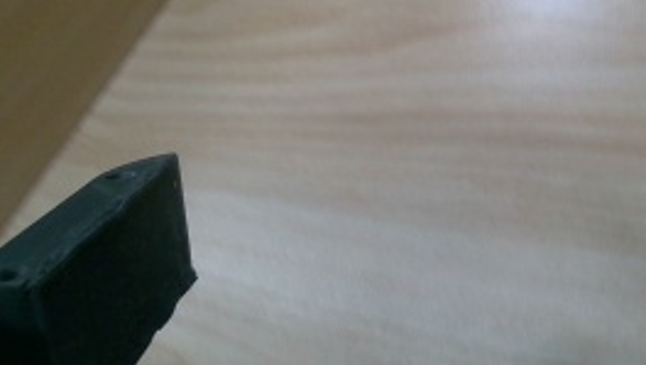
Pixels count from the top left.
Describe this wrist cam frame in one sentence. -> A dark gripper finger pokes in from the lower left over a pale wood-grain surface, with a browner area in the upper left corner and no loose objects in view.
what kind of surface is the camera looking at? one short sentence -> It's a light surface with a wood-grain look.
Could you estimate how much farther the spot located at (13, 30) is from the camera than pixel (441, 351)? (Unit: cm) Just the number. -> 3.1
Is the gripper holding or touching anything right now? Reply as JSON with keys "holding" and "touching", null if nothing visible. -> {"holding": null, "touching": null}
